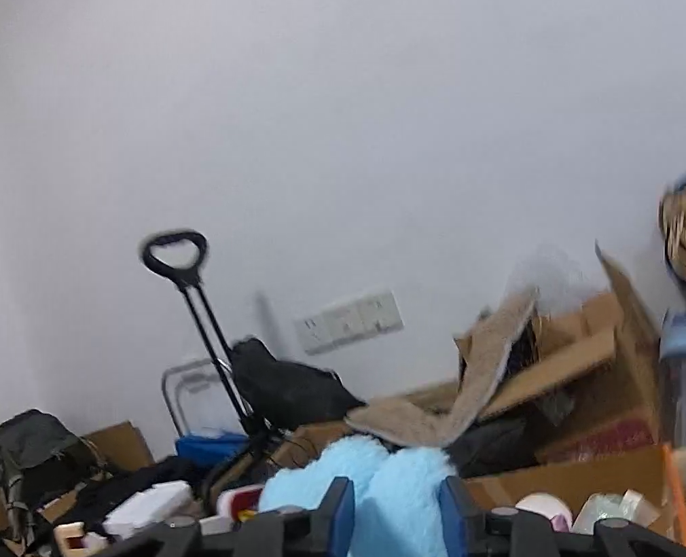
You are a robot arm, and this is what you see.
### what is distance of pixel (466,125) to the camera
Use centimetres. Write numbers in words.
ninety-six centimetres

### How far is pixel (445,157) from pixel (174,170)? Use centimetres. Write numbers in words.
seventy centimetres

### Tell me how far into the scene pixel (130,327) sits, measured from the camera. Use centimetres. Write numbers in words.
one hundred forty-one centimetres

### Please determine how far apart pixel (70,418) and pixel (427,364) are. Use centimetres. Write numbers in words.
one hundred thirty-six centimetres

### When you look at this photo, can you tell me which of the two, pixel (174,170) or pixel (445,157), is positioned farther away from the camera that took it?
pixel (174,170)

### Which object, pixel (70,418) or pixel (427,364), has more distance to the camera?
pixel (70,418)

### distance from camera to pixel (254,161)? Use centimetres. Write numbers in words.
one hundred sixteen centimetres

